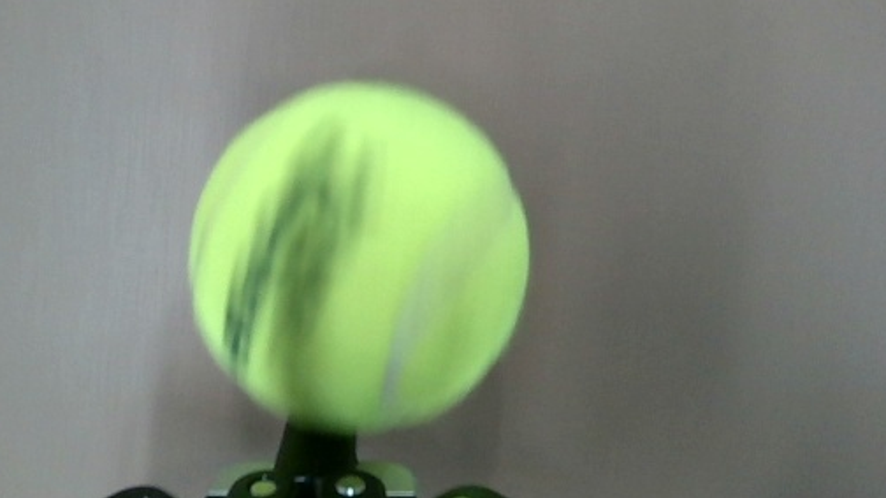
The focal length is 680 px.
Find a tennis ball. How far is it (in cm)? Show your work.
Position in the image: (357, 254)
Edge pixels: (359, 83), (359, 432)
Size in pixels = 432 − 83 = 349 px
True size ≈ 7.1 cm
Distance from the camera = focal length × true size ÷ size in pixels = 680 × 7.1 ÷ 349 = 13.8 cm
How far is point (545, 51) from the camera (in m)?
0.160
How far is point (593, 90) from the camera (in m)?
0.160
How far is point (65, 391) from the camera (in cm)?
15.4
